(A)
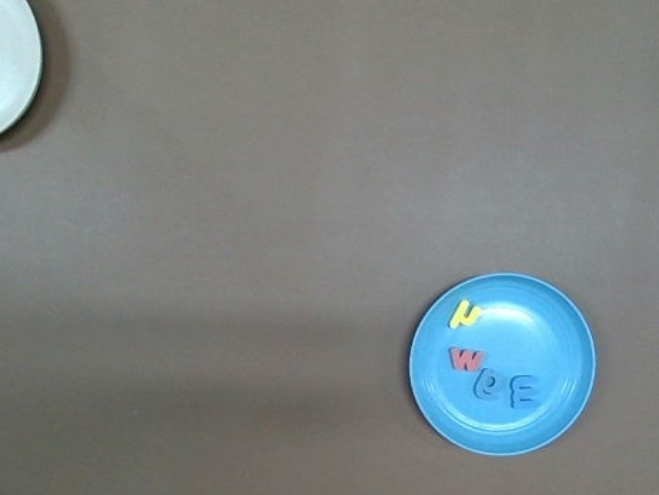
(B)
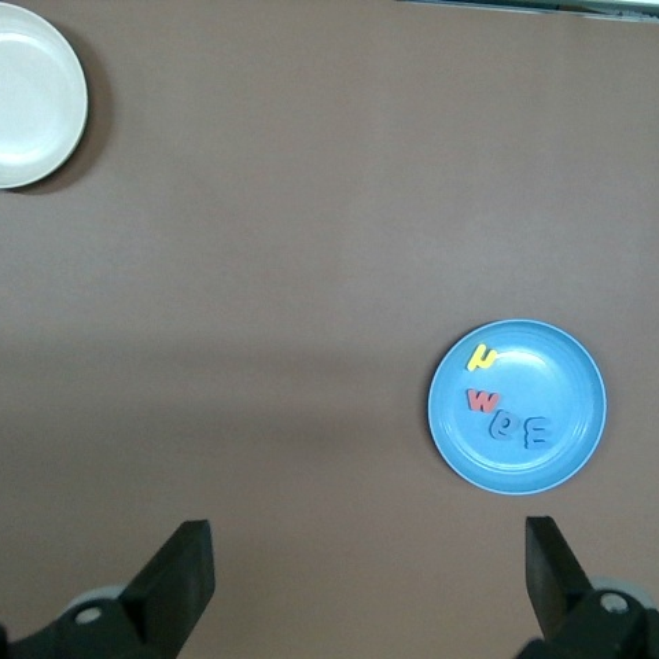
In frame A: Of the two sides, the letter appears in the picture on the right.
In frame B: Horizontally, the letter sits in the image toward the right.
